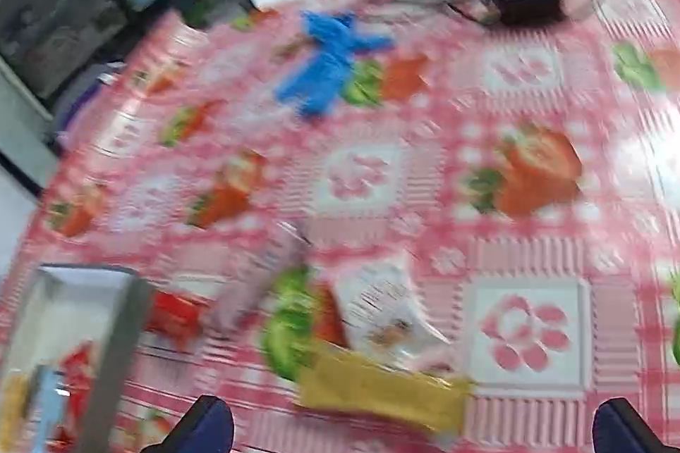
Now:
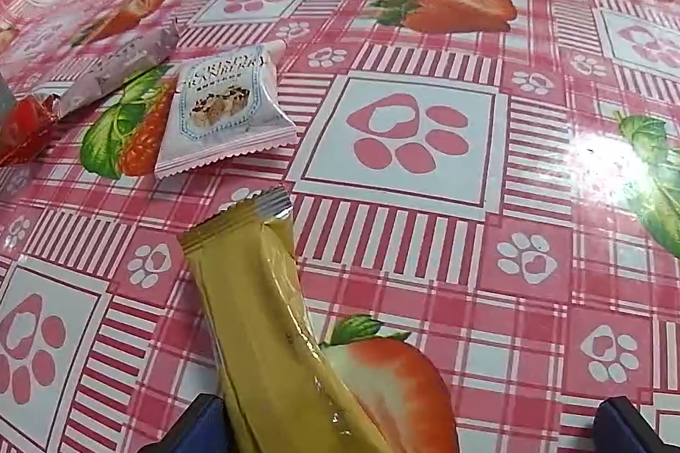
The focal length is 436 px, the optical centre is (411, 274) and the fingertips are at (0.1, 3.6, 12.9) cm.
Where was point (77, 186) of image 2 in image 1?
[277, 391]
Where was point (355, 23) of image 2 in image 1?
[458, 212]
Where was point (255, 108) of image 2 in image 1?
[418, 338]
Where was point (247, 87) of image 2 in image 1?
[406, 320]
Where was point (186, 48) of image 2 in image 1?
[317, 245]
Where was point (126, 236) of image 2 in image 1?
[340, 433]
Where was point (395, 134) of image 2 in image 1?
[518, 338]
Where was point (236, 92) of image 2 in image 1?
[399, 324]
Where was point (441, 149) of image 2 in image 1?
[550, 346]
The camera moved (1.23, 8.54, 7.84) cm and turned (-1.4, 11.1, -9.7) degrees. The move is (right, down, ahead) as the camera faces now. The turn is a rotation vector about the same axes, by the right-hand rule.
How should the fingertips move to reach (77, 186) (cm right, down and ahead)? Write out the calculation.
Match in image 1: (277, 391)
Lens distortion: too large to triangulate
Depth ≈ 15.0 cm
Right of the camera ≈ -15.0 cm
Down from the camera ≈ -4.0 cm
From the fingertips = (right, down, depth) − fingertips = (-15.0, -4.0, 15.0) − (0.1, 3.6, 12.9) = (-15.1, -7.6, 2.1) cm
Between the fingers? no
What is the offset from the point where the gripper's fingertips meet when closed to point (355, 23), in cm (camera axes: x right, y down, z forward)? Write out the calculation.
Match in image 1: (458, 212)
Lens distortion: too large to triangulate
Depth ≈ 19.9 cm
Right of the camera ≈ -2.9 cm
Down from the camera ≈ -13.1 cm
From the fingertips = (right, down, depth) − fingertips = (-2.9, -13.1, 19.9) − (0.1, 3.6, 12.9) = (-3.0, -16.7, 7.0) cm
Between the fingers? no
